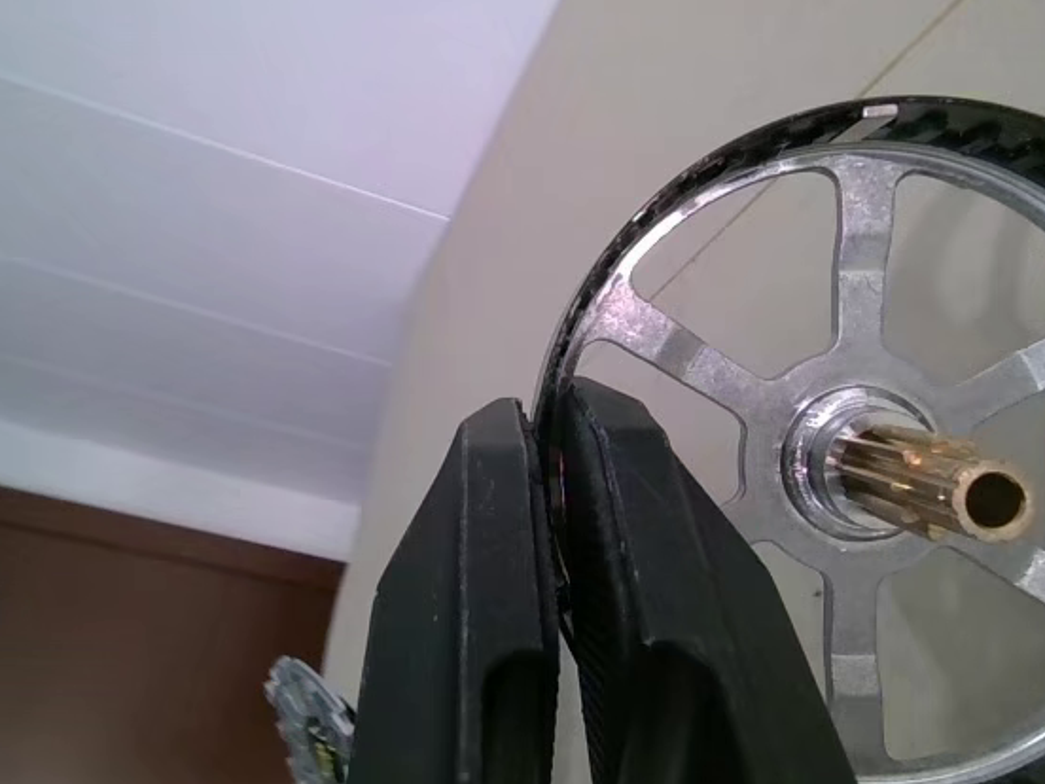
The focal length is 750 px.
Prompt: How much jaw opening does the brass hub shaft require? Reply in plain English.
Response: My estimate is 0.011 meters.

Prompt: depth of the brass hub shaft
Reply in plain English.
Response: The brass hub shaft sits about 0.086 meters away.

